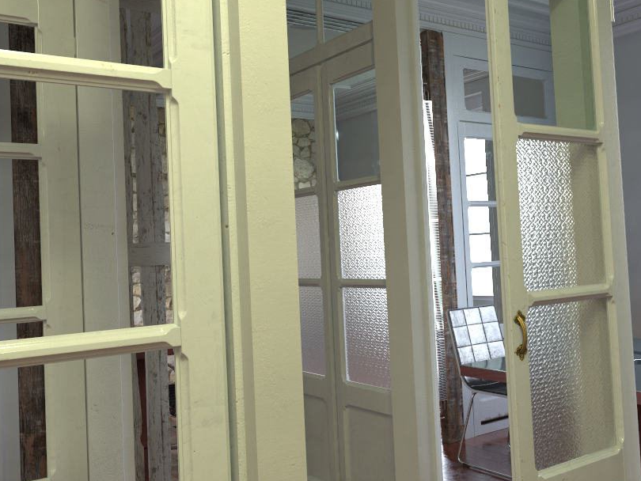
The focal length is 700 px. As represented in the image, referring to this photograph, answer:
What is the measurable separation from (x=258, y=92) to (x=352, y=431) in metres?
2.18

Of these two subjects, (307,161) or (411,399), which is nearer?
(411,399)

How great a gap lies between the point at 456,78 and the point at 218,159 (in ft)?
12.8

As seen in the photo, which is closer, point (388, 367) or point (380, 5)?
point (380, 5)

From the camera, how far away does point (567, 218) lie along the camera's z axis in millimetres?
1889

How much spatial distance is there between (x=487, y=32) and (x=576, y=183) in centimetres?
49

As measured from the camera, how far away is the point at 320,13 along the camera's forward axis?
3197 mm

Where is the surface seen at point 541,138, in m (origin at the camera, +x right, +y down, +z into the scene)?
(0.58, -0.27, 1.84)

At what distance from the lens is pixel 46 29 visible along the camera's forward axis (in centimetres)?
190

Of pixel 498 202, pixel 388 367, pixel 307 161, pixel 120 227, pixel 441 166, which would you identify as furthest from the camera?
pixel 441 166

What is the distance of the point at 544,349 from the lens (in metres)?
1.81

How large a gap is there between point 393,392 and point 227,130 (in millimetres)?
1717

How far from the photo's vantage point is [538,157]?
1830 mm

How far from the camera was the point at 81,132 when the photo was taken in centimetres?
194

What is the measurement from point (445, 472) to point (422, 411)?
5.44 feet

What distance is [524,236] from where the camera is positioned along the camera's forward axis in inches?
70.2

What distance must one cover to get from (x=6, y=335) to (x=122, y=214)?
1592 millimetres

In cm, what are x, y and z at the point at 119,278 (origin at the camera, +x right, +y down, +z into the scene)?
(-57, 11, 199)

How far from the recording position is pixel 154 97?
145 inches

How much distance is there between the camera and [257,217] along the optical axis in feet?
4.04

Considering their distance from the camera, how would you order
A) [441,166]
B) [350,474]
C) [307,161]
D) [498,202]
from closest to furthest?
[498,202]
[350,474]
[307,161]
[441,166]

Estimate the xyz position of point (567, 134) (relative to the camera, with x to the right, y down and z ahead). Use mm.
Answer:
(666, -285, 1879)

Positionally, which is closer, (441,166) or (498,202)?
(498,202)
